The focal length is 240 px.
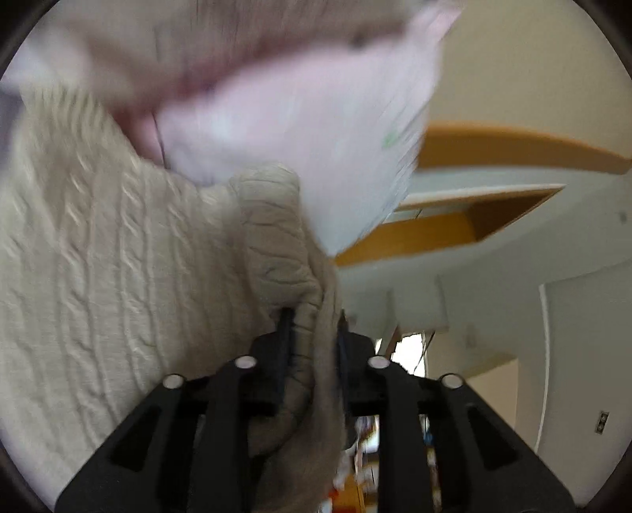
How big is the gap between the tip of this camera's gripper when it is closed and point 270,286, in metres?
0.035

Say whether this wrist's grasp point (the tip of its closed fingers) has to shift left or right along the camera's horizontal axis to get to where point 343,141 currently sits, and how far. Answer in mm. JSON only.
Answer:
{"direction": "right", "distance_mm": 29}

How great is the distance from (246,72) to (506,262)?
332.8 cm

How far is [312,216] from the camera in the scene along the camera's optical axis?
0.292m

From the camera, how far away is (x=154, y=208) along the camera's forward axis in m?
0.106

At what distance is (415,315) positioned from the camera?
144.91 inches

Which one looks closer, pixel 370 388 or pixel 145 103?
pixel 370 388

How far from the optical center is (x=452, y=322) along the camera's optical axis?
3.447m

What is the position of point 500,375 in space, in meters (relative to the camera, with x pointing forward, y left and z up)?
(1.805, -2.002, -1.263)

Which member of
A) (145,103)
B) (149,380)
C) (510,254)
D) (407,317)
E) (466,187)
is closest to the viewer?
(149,380)

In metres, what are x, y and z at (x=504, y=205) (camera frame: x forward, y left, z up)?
(1.077, -1.114, 0.311)

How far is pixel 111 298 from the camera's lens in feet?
0.252

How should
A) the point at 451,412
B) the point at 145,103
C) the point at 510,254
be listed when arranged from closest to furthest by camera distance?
the point at 451,412 → the point at 145,103 → the point at 510,254

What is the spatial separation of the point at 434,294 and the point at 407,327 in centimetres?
70.2

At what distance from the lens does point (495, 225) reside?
1.227m

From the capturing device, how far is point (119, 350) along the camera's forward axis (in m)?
0.071

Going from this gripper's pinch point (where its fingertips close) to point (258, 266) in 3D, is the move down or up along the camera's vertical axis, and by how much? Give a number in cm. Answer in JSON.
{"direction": "up", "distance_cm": 3.1}

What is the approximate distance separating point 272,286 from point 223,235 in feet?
0.141

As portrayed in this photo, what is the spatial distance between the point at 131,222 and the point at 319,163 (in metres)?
0.179

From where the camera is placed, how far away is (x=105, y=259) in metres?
0.080

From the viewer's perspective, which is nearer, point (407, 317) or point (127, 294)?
point (127, 294)

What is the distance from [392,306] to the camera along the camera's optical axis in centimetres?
370.6

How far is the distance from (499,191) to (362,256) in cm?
100.1

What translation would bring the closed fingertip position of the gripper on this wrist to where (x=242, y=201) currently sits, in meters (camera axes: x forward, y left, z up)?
(0.008, 0.043, 0.069)

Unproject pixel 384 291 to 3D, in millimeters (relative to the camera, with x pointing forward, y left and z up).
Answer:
(3698, -1111, -519)

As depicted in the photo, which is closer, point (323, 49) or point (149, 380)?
point (149, 380)

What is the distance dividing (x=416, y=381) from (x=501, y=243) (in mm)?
3341
